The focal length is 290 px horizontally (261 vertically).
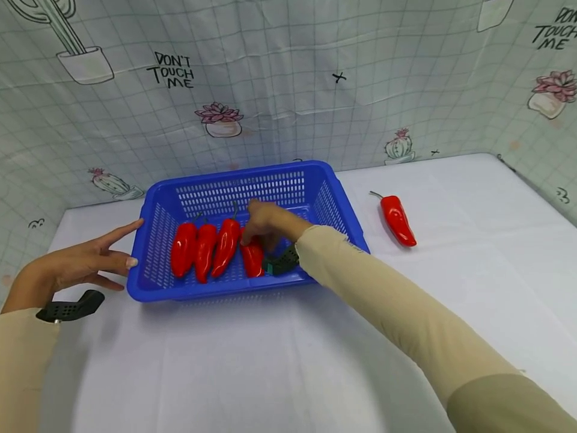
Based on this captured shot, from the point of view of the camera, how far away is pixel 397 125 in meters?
0.603

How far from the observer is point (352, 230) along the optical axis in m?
0.455

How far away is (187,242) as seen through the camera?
527 mm

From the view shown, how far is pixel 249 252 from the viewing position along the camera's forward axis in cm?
50.6

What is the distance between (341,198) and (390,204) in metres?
0.141

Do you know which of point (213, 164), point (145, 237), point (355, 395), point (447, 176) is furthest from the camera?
point (447, 176)

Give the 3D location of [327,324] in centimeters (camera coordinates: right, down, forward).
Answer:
(5.9, 18.6, 46.1)

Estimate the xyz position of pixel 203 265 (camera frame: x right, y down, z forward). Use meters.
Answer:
(-0.147, 0.095, 0.494)

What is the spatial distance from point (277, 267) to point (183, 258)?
0.203m

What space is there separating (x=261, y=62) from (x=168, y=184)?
11.27 inches

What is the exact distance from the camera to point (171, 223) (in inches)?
21.60

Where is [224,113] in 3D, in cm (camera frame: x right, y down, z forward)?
(-11.1, -20.0, 50.6)

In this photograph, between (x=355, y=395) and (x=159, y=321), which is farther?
(x=159, y=321)

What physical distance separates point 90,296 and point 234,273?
22.5 centimetres

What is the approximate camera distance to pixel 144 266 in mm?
428

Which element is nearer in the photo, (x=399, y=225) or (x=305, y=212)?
(x=399, y=225)

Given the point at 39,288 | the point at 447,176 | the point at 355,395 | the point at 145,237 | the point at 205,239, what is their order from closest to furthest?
the point at 39,288 → the point at 355,395 → the point at 145,237 → the point at 205,239 → the point at 447,176

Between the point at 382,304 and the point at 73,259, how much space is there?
15.08 inches

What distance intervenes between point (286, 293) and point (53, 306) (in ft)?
1.074

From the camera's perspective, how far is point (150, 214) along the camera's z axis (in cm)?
48.4

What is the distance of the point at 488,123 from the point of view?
2.179 feet

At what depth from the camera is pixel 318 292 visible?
0.495 m

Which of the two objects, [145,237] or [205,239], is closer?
[145,237]
